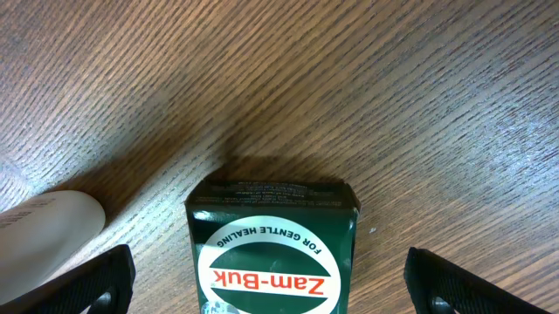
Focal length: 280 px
How far are the fingers' ends from the green Zam-Buk tin at 272,229?
=> 1.2 centimetres
